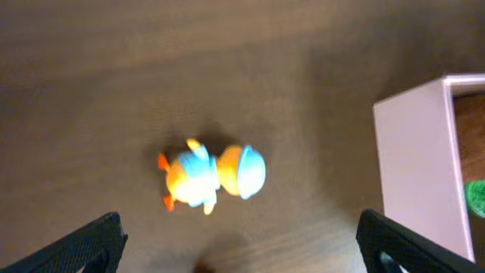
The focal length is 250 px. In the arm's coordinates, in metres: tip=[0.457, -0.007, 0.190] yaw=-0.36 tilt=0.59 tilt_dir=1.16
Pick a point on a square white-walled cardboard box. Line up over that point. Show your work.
Square white-walled cardboard box: at (425, 204)
Spot straight below the gripper: (236, 191)
Offset right in the image ≈ 0.177 m
Offset up in the image ≈ -0.008 m
Image right, in the arm's axes = (cos(yaw), sin(yaw)) = (cos(-0.36), sin(-0.36)) = (0.936, -0.352)
Image up, in the arm's axes = (-sin(yaw), cos(yaw)) = (0.352, 0.936)
Move = offset right · image right + offset up · image up = 0.177 · (0.936, -0.352) + (-0.008) · (0.352, 0.936) = (0.163, -0.070) m
Goal = tip + move = (0.457, -0.007) + (0.163, -0.070) = (0.620, -0.077) m
Distance to move = √(0.163² + (-0.070)²) = 0.177 m
Lined up already (within 0.02 m)? 0.177 ≥ 0.02, so no
